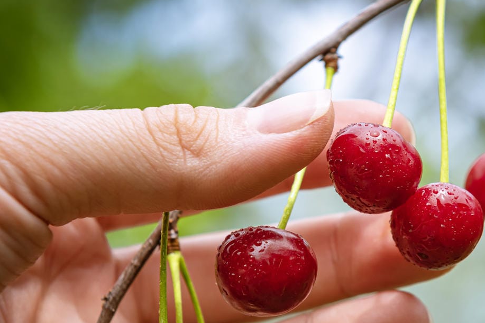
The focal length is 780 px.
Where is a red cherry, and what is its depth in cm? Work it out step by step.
Location: (265, 270)
Endpoints: (216, 268), (317, 272)
Span in the image = √((317 − 216)² + (272 − 268)²) = 101 px
Real span ≈ 1.9 cm
Depth = focal length × real span ÷ span in the image = 780 × 1.9 ÷ 101 = 14.7 cm
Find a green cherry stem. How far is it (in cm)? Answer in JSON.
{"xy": [179, 305], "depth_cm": 15.7}
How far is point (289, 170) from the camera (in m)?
0.159
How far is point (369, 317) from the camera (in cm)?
22.6
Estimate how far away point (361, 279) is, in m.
0.239
